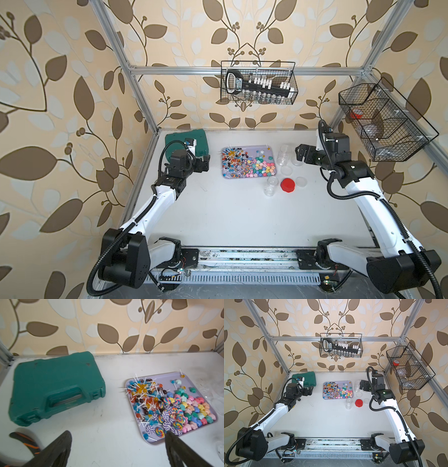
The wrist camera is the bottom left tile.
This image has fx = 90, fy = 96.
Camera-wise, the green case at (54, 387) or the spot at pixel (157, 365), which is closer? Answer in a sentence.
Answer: It looks like the green case at (54, 387) is nearer.
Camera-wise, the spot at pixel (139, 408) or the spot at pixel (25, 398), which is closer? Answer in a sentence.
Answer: It looks like the spot at pixel (25, 398) is nearer.
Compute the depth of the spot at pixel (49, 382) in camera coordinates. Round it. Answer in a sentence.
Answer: The spot at pixel (49, 382) sits about 11 inches away.
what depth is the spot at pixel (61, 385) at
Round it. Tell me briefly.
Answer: 11 inches, roughly.
